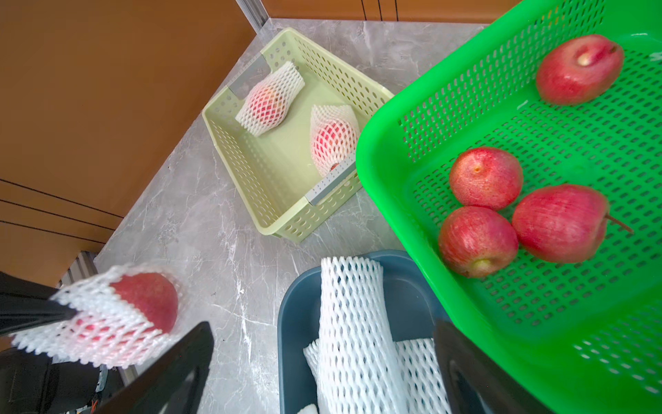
**Question:** How much does the wrist need to advance for the fingertips to be even with the dark blue tray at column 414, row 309?
A. 11.3 cm B. 7.5 cm
**Answer:** A

**Question:** sideways move needed to align with the green basket at column 566, row 324?
A. left 20.7 cm B. right 20.7 cm
**Answer:** B

**Question:** Looking at the gripper, is the dark blue tray off to its left or its right?
A. right B. left
**Answer:** A

